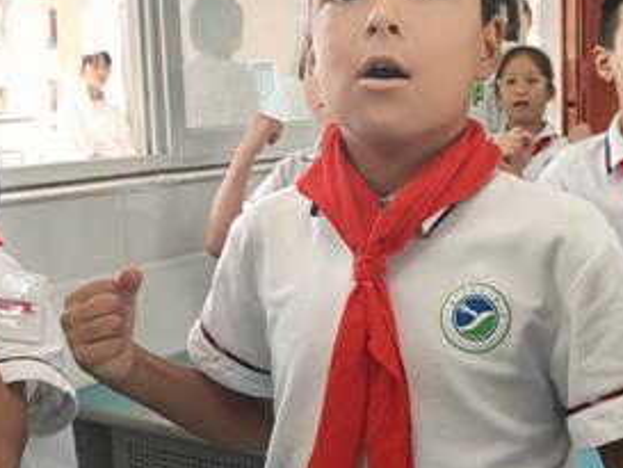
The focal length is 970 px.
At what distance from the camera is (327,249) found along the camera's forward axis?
2.89 feet

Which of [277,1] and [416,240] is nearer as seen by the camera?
[416,240]

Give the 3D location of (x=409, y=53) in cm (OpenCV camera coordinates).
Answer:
(8, -15, 77)

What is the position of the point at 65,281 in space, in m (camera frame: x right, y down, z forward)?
(-0.30, 0.06, 1.20)

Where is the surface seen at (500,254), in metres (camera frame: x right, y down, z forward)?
(0.16, 0.02, 0.80)

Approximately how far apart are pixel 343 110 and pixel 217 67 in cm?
128

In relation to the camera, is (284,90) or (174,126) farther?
(284,90)

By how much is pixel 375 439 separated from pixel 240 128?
130 cm

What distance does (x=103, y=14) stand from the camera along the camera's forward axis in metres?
1.41

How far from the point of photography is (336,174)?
87cm

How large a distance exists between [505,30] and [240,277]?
1.15 feet

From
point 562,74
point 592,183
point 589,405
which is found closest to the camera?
point 589,405

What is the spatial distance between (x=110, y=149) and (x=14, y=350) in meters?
0.53

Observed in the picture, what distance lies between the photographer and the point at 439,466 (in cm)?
82

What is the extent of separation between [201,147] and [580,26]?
3.05 meters

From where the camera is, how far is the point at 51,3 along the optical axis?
110 cm

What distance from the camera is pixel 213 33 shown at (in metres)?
2.04

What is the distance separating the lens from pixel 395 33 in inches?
30.2

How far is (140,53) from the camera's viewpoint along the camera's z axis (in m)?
1.68

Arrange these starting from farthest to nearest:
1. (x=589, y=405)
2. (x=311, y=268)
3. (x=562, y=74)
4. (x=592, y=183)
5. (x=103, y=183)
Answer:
(x=562, y=74) > (x=592, y=183) > (x=103, y=183) > (x=311, y=268) > (x=589, y=405)

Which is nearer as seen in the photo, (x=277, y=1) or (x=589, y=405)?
(x=589, y=405)

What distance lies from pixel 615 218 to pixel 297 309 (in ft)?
3.27

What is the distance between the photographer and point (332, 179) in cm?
88
